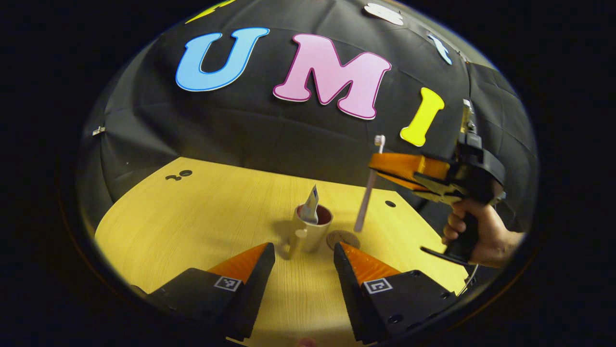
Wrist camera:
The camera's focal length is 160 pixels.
Query: Report the depth value at the beige cup at (311, 229). Tell me briefly.
Result: The depth at the beige cup at (311, 229) is 268mm.
Query: Say the depth of point (264, 96). Tell me briefly.
Result: Point (264, 96) has a depth from the camera of 411mm.
Query: Who is nearer to the camera, the toothpaste tube at (311, 205) or point (344, 202)? Answer in a sentence.
Result: Measured from the camera, the closer of the toothpaste tube at (311, 205) and point (344, 202) is the toothpaste tube at (311, 205).
Query: How do the wooden desktop at (202, 221) and the round brown coaster at (342, 238) compare, which is closer to the camera? Answer in a sentence.
Result: In the depth comparison of the wooden desktop at (202, 221) and the round brown coaster at (342, 238), the closer one is the wooden desktop.
